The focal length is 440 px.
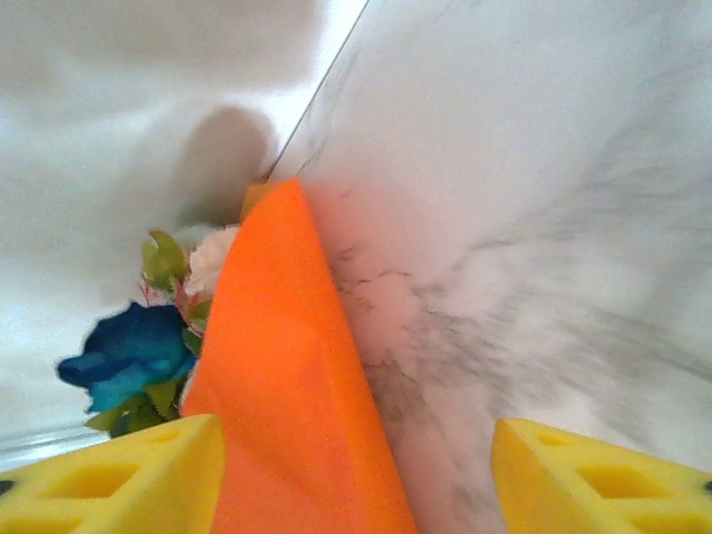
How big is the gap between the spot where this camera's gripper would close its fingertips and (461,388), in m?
0.062

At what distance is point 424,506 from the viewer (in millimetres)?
160

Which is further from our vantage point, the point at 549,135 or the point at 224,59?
the point at 224,59

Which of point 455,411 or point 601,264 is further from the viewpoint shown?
point 455,411

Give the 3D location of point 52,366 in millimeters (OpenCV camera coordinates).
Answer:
(-329, 104, 470)

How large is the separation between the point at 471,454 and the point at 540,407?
0.107 ft

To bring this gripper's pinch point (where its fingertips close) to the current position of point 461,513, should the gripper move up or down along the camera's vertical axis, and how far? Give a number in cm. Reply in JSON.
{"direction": "down", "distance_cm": 4.5}

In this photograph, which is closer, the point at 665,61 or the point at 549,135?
the point at 665,61

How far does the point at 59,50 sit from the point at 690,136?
21.7 cm

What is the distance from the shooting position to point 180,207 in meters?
0.287

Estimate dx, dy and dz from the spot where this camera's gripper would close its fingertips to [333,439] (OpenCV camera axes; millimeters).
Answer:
(-8, 22, 55)

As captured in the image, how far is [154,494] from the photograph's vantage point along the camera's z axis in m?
0.065

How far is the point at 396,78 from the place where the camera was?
172mm

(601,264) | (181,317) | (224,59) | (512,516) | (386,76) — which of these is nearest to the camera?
(512,516)

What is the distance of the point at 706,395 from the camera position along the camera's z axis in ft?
0.295

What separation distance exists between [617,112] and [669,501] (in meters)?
0.085

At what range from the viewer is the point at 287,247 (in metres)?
0.173

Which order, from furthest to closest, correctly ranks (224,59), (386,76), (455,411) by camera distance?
1. (224,59)
2. (386,76)
3. (455,411)

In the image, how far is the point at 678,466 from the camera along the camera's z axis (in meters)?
0.069

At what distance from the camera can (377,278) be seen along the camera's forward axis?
0.182 m

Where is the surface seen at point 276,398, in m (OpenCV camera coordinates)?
(-0.029, 0.046, 0.158)

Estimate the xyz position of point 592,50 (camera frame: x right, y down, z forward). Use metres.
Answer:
(0.059, -0.055, 0.109)

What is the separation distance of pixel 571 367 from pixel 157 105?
210 mm

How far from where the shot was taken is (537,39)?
0.398 feet

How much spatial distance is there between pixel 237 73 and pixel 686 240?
0.193 meters

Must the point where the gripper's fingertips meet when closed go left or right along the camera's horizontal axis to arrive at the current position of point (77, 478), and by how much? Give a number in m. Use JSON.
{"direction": "left", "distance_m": 0.045}

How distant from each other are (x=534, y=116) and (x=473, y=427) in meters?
0.097
